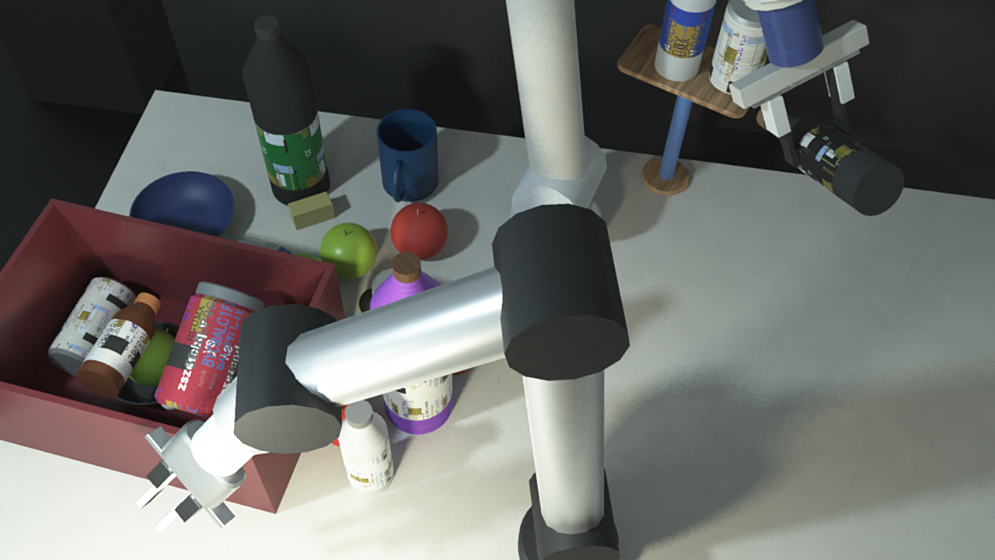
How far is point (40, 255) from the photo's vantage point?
121.9 cm

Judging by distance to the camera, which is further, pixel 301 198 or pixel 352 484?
pixel 301 198

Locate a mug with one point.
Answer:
(408, 166)

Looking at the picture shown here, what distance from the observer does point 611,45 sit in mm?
1517

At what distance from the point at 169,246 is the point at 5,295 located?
197 millimetres

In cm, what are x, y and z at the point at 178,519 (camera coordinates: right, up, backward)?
(-38.4, -28.8, -116.7)

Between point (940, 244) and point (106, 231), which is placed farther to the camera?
point (940, 244)

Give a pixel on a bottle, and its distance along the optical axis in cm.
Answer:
(366, 449), 109.3 cm

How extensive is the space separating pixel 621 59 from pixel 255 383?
2.469 ft

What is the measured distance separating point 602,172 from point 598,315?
732mm

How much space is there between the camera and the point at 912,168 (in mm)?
1631

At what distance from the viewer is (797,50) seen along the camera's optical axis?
1019 mm

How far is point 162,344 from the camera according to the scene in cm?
121.8

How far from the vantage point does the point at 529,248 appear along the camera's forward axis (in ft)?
2.245

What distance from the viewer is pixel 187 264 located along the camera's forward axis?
1.257 m

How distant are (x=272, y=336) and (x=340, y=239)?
1.737ft

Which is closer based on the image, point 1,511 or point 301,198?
point 1,511

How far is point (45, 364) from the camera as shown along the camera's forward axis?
4.206 ft

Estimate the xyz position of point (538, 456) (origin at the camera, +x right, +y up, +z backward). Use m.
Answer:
(0.038, -0.163, -0.897)
